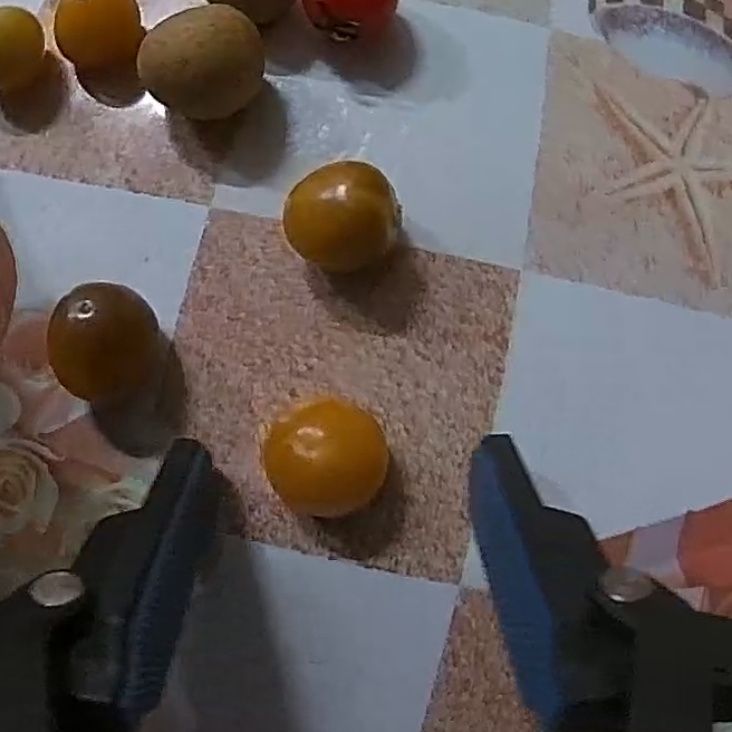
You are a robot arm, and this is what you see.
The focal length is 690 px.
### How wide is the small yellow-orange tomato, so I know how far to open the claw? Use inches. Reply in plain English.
My estimate is 1 inch.

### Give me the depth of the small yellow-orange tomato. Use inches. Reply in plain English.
The depth is 4 inches.

